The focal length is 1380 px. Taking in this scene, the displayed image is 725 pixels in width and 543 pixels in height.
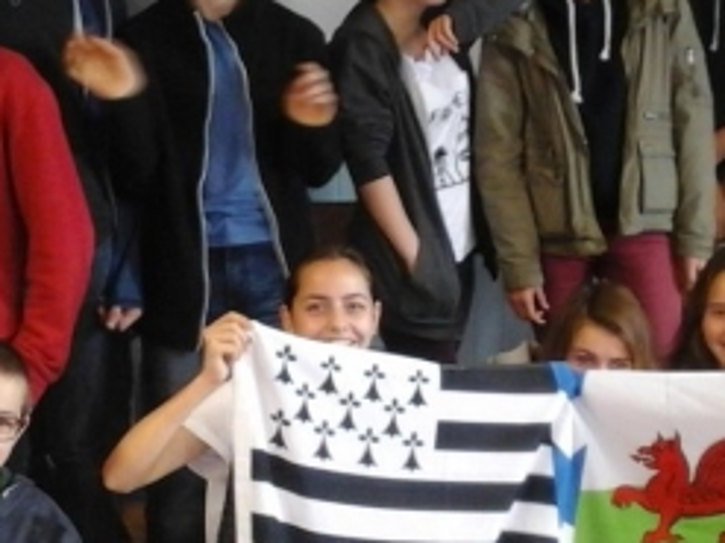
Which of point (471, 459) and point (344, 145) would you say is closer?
point (471, 459)

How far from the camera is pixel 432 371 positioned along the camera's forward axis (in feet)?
6.90

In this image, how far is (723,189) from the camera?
3074mm

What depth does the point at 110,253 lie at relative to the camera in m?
2.62

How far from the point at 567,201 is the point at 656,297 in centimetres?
29

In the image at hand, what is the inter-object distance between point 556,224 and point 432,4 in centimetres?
51

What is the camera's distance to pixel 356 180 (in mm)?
2609

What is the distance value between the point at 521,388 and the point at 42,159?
2.83ft

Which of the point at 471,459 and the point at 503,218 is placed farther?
the point at 503,218

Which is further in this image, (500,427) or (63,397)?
(63,397)

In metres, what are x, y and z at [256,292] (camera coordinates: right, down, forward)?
(-0.19, 0.04, 2.58)

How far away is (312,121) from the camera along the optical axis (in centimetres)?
247

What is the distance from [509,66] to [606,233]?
0.41 meters

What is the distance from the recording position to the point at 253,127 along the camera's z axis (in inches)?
99.1

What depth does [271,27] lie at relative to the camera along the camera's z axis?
252cm

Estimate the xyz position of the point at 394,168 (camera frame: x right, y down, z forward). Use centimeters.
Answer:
(6, -20, 263)

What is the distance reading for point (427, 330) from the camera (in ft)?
8.88

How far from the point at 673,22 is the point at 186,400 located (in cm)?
129

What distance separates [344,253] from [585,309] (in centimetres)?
47

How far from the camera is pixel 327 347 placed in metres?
2.06

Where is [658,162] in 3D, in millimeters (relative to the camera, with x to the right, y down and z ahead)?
(600, -219, 2750)
